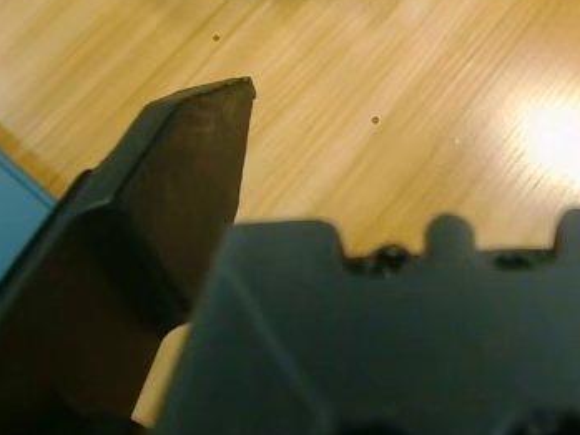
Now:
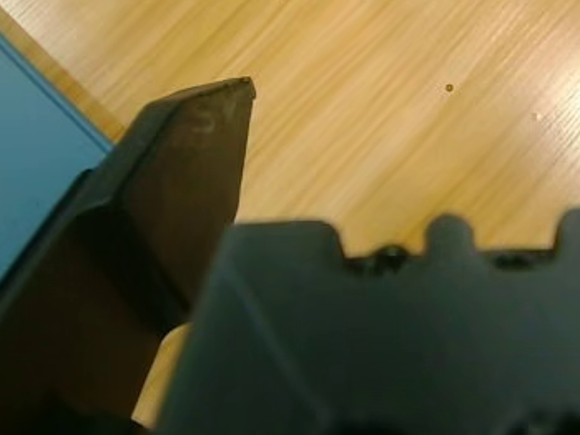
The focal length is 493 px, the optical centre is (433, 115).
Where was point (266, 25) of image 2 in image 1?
[200, 71]
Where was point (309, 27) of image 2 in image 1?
[242, 70]
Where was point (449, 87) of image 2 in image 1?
[375, 119]
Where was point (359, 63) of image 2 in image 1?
[291, 102]
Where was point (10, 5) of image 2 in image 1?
out of view
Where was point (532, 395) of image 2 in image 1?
on the gripper
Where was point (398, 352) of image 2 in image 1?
on the gripper
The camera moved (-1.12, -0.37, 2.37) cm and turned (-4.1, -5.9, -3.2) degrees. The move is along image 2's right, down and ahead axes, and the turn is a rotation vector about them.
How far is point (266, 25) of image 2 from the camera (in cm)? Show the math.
Same point in image 1: (200, 71)
Lens distortion: small
With the camera's turn undone = (200, 71) rotated by (4.1, 5.9, 3.2) degrees = (261, 27)
Parallax in x = 261 − 266 = -5 px, too small to triangulate
Depth by eye ≈ 24.6 cm
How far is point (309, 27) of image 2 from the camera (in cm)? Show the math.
Same point in image 1: (242, 70)
Lens distortion: small
With the camera's turn undone = (242, 70) rotated by (4.1, 5.9, 3.2) degrees = (300, 27)
Parallax in x = 300 − 309 = -9 px, too small to triangulate
Depth by eye ≈ 24.6 cm
